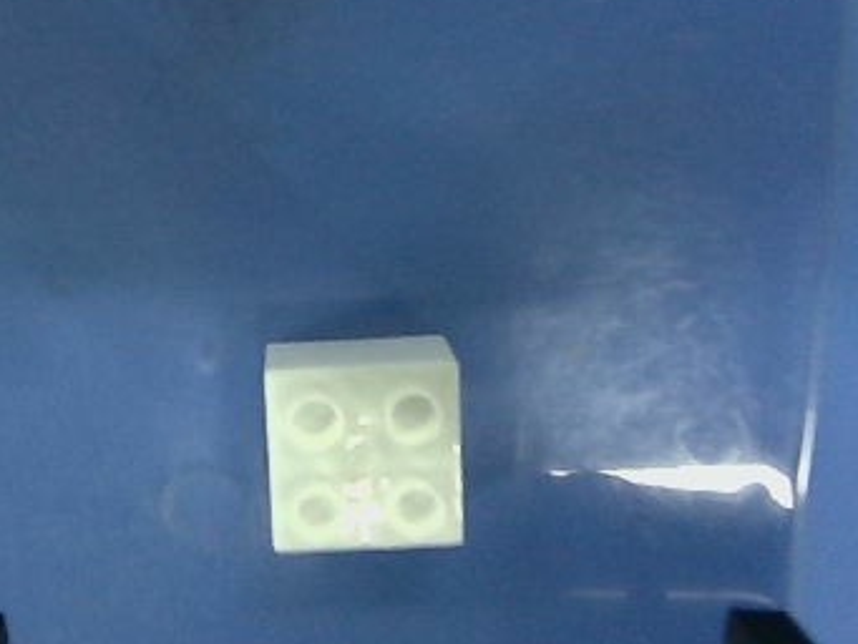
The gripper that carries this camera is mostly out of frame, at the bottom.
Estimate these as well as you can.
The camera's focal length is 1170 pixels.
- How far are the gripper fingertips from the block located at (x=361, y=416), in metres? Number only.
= 0.039
